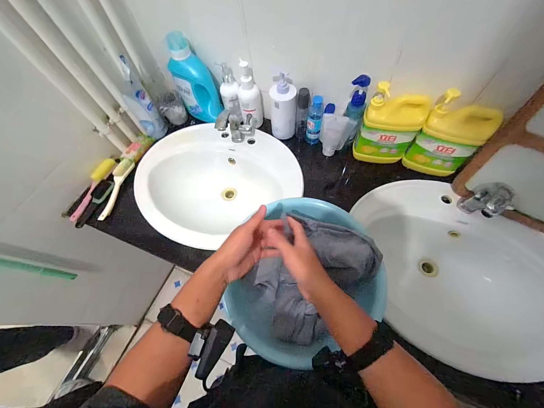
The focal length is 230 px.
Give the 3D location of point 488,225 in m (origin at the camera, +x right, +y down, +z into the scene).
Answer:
(0.556, 0.056, 0.595)

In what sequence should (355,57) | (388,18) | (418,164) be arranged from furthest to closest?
(418,164)
(355,57)
(388,18)

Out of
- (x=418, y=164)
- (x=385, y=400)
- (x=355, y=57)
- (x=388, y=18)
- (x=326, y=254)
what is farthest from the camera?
(x=418, y=164)

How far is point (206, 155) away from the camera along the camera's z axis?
819 millimetres

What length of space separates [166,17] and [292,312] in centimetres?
99.1

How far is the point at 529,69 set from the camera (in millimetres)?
452

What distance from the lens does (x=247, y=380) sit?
1.248ft

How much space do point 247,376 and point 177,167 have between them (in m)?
0.633

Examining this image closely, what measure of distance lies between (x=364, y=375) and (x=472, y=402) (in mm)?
330

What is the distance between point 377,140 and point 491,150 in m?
0.253

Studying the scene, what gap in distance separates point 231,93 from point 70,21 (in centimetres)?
41.9

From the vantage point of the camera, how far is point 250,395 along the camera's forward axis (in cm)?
36.1

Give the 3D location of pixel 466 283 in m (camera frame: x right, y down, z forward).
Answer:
(0.531, 0.217, 0.633)

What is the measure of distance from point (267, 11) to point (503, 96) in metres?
0.654

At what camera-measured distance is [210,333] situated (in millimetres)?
315

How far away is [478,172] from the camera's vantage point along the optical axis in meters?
0.593

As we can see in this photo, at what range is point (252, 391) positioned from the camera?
1.202ft

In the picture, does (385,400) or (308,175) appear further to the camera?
(308,175)

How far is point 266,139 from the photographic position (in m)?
0.791

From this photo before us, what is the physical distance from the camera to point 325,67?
2.256 feet

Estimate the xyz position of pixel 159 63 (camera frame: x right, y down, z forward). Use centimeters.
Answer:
(-40.5, -50.3, 83.1)

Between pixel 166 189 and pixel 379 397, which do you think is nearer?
pixel 379 397

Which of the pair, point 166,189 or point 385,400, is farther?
point 166,189
